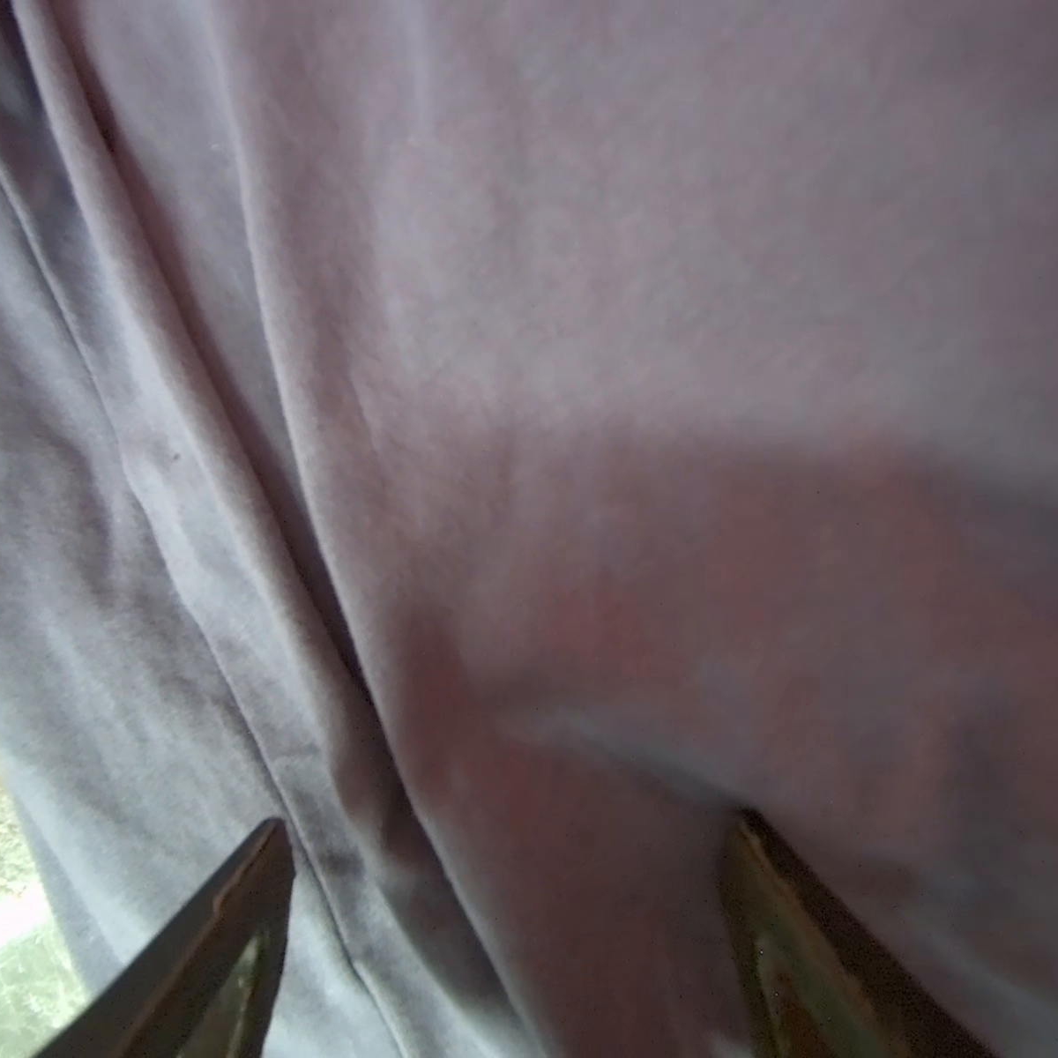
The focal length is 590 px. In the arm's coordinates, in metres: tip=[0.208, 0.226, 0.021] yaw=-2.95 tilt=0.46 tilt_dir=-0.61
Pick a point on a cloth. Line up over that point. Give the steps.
Cloth: pixel (577, 368)
Going straight down, the gripper lands at: (504, 858)
Error right in the picture ≈ 0.008 m
Error up in the picture ≈ 0.073 m
Picture right, in the arm's axes = (cos(yaw), sin(yaw)) = (cos(-2.95), sin(-2.95)) = (-0.982, -0.190)
Picture up, in the arm's axes = (-sin(yaw), cos(yaw)) = (0.190, -0.982)
Move = error right × picture right + error up × picture up = 0.008 × (-0.982, -0.190) + 0.073 × (0.190, -0.982) = (0.006, -0.073) m
Goal = tip + move = (0.208, 0.226) + (0.006, -0.073) = (0.214, 0.153) m
Length of the move = √(0.006² + (-0.073)²) = 0.073 m
Lined up before the move (within 0.02 m)? 0.073 ≥ 0.02, so no
